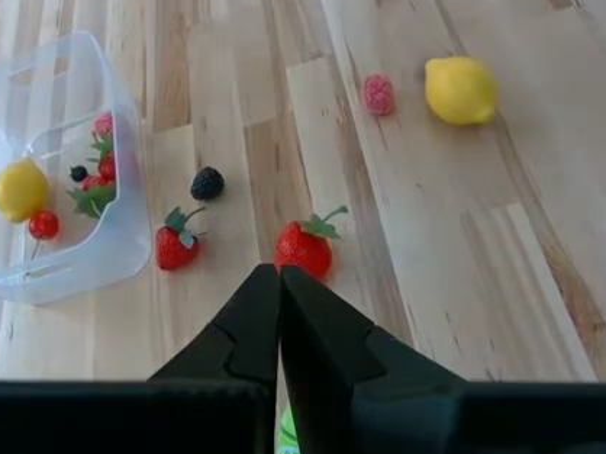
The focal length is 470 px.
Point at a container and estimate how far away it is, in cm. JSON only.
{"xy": [28, 106], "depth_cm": 47.0}
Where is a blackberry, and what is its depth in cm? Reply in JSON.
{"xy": [208, 183], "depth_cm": 35.0}
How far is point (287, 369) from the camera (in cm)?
9.1
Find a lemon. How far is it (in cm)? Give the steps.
Position in the image: (460, 80)
Opposite edges: (426, 90), (496, 90)
Span in the image = 496 − 426 = 70 px
Physical span ≈ 4.5 cm
Distance from the camera = focal length × physical span / span in the image = 470 × 4.5 / 70 = 30.2 cm
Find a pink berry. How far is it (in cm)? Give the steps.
Position in the image: (379, 89)
Opposite edges: (379, 74), (379, 115)
Span in the image = 115 − 74 = 41 px
Physical span ≈ 3.0 cm
Distance from the camera = focal length × physical span / span in the image = 470 × 3.0 / 41 = 34.4 cm
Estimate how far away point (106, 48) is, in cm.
47.3
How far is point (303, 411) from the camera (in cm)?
8.1
